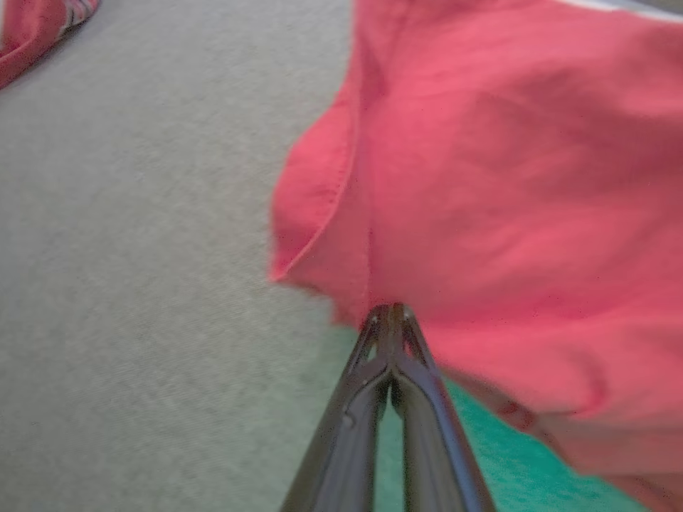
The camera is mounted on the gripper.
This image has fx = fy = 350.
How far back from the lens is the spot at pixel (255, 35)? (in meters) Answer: 0.28 meters.
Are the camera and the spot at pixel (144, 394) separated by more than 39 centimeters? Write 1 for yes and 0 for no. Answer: 0
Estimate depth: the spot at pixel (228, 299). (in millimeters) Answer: 171 millimeters.
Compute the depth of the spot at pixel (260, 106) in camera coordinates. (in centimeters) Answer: 24 centimeters.
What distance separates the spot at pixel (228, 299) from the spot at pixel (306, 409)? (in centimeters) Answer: 6 centimeters.
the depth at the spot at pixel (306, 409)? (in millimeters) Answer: 138 millimeters.
